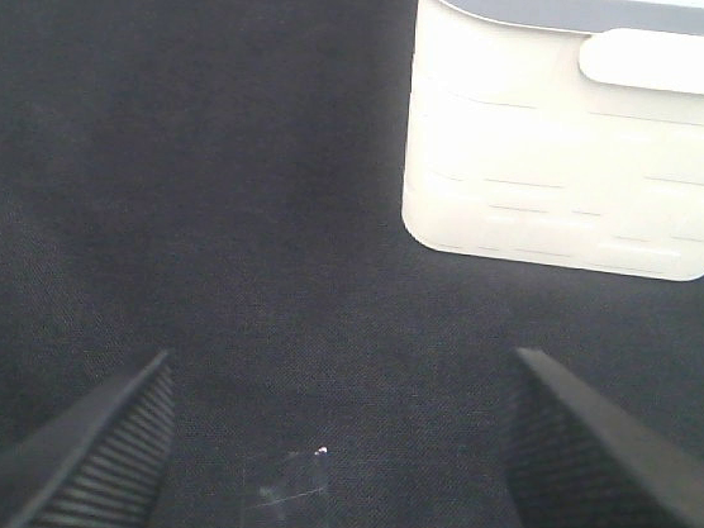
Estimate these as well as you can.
### Say which is nearer to the lens: the white container located at (x=571, y=128) or the spot at (x=224, y=351).
white container located at (x=571, y=128)

### how far away is the spot at (x=526, y=323) from the camera in this shot
Answer in millimetres.
412

### What is the depth value of the spot at (x=196, y=242)? Answer in millimetres.
432

### Of the spot at (x=133, y=269) and the spot at (x=329, y=99), which is a longer way from the camera?
spot at (x=329, y=99)

### Of the spot at (x=603, y=277) and the spot at (x=233, y=31), which lies nearer to the camera?
spot at (x=603, y=277)

